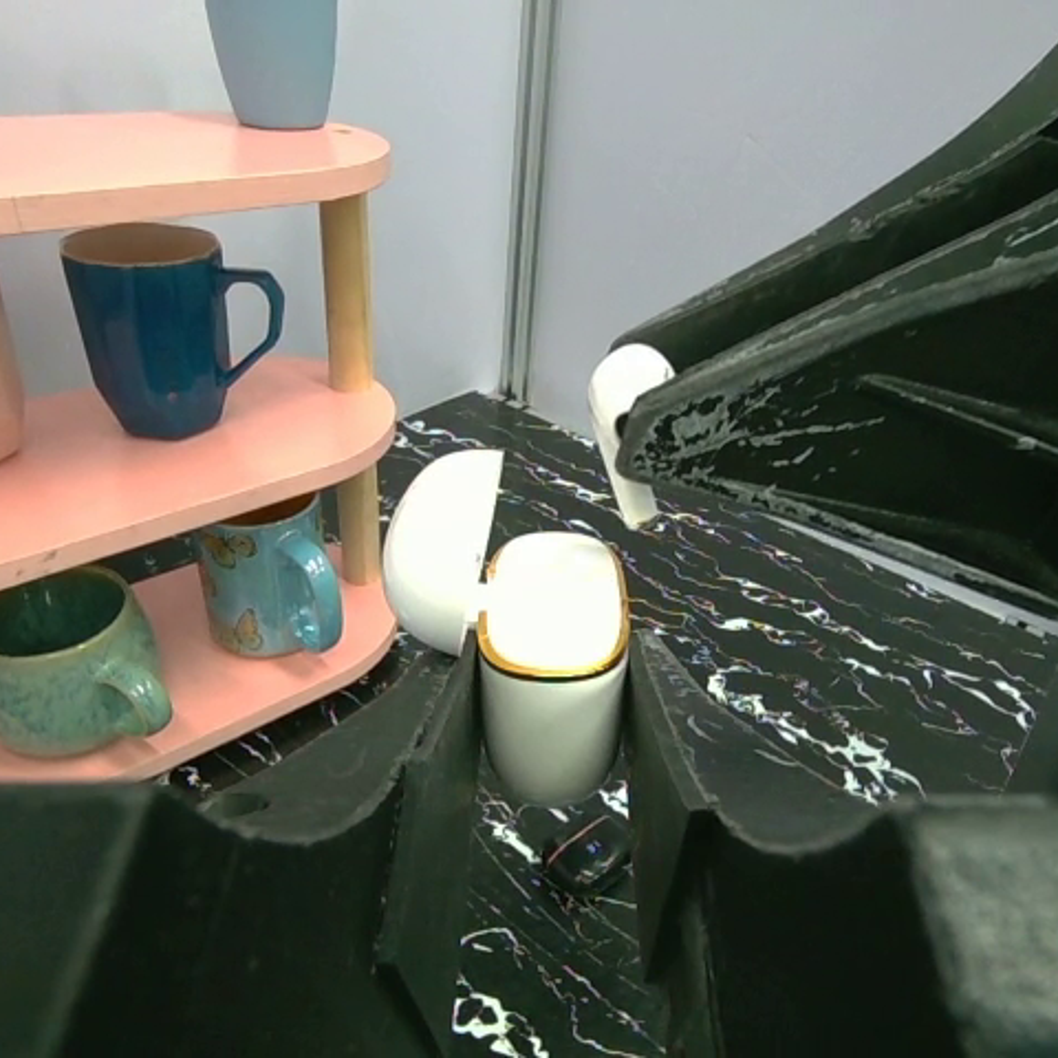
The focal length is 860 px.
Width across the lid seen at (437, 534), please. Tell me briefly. Roughly 1.4 centimetres.
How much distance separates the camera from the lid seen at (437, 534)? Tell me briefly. Somewhere near 12.2 centimetres.
